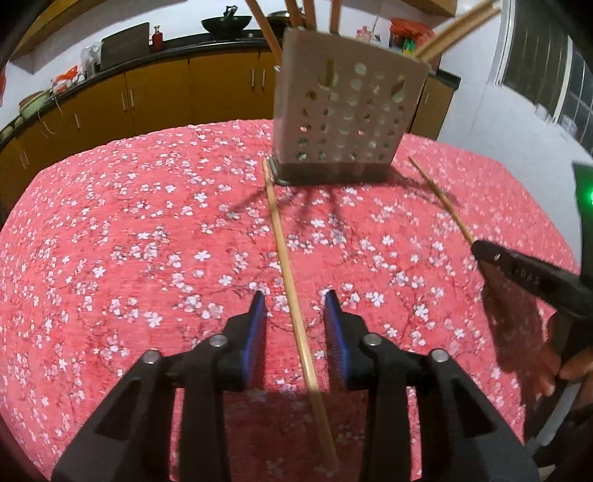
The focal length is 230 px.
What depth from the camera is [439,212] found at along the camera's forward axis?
0.720 feet

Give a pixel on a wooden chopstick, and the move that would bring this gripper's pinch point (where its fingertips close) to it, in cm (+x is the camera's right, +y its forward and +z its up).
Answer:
(287, 259), offset (-0.5, 2.7, 2.2)

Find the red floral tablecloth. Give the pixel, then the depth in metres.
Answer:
(148, 230), 0.160 metres

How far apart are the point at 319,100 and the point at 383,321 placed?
6.61 inches

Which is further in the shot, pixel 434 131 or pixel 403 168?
pixel 434 131

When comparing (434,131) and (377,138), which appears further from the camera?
(434,131)

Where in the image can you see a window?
[548,66]

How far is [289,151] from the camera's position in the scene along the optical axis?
188 millimetres

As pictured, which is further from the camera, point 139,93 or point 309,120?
point 139,93

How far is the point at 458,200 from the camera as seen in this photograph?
246 mm

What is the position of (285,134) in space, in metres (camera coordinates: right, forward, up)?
(-0.009, 0.174, 0.089)

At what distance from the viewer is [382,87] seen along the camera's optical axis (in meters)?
0.15

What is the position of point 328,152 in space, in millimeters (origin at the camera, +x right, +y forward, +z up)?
(31, 198, 82)

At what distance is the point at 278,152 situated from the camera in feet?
0.65

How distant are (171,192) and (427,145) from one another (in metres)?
0.44

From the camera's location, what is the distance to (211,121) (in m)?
1.13

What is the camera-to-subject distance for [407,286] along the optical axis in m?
0.15

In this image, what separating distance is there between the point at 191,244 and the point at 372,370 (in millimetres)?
145

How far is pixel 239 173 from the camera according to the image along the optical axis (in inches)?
8.70

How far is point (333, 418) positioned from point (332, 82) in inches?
8.70

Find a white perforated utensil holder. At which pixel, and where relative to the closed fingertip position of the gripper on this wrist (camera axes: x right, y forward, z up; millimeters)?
(344,108), offset (41, 32, 145)
